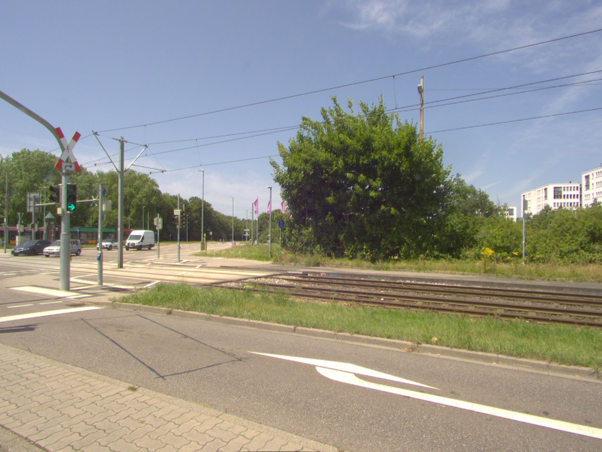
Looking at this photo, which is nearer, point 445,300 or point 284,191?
point 445,300

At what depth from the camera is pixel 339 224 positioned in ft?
82.4

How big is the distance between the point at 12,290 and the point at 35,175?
7328 centimetres

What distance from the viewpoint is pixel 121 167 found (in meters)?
20.6

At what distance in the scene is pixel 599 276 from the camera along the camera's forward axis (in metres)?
17.3

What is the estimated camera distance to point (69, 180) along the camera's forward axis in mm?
74990

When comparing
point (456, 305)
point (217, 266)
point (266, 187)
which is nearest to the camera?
point (456, 305)

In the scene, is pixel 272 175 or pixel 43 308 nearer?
pixel 43 308

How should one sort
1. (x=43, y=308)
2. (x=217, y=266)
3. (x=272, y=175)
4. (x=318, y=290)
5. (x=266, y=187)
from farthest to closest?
(x=266, y=187) > (x=272, y=175) > (x=217, y=266) > (x=318, y=290) > (x=43, y=308)

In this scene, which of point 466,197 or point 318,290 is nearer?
point 318,290

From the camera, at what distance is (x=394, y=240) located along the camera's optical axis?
76.4ft

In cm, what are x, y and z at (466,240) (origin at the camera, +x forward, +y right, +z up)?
(2230, 968, -83)

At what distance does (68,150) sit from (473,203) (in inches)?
2784

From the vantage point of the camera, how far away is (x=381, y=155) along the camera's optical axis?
21.4m

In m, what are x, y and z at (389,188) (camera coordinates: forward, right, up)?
(23.17, 5.41, 2.23)

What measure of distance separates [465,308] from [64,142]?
550 inches

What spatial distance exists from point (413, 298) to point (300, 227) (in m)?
16.3

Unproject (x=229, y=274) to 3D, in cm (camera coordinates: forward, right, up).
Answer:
(1717, -336, -221)

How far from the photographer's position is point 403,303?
11.1 meters

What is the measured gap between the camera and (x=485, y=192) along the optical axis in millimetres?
70274

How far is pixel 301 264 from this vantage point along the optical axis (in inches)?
967

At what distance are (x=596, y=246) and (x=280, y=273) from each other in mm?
15247

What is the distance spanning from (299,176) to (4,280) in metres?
16.6
